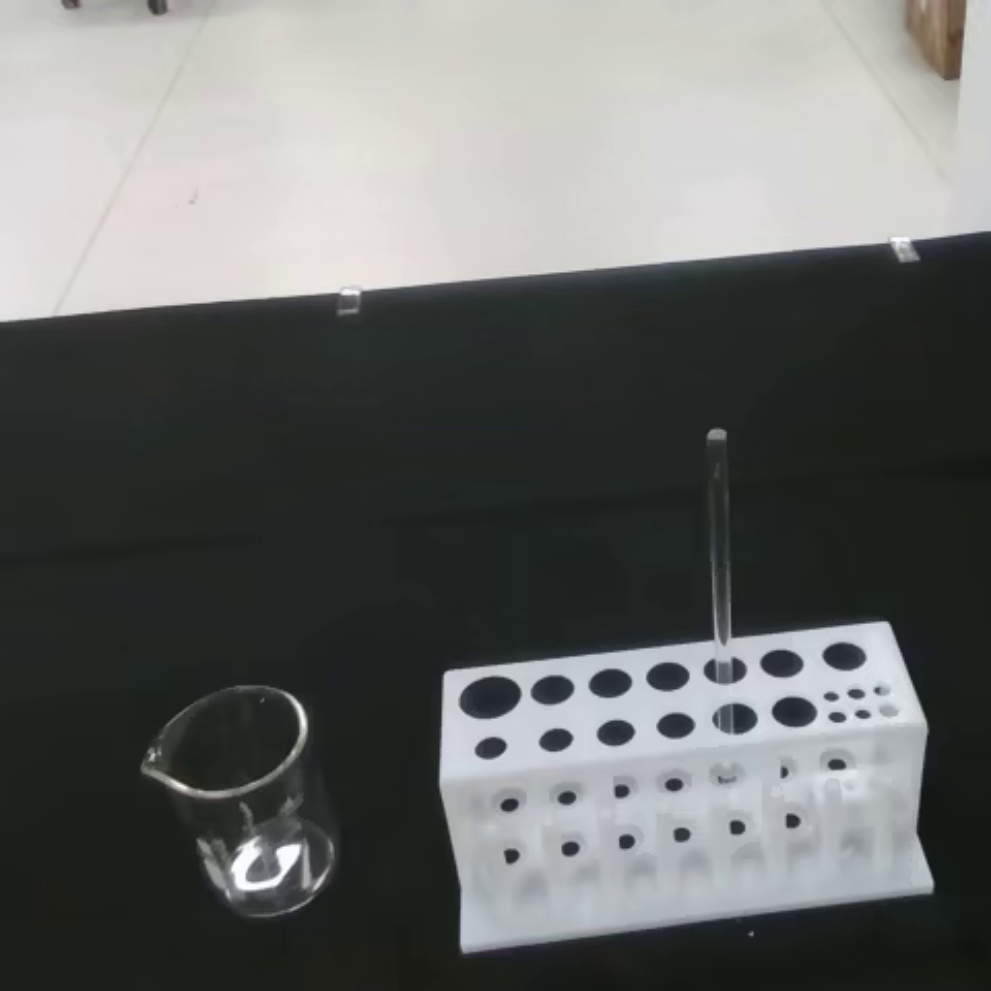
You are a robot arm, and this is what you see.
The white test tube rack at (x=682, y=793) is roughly 5.2 inches across.
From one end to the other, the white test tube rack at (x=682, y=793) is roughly 8.9 inches.
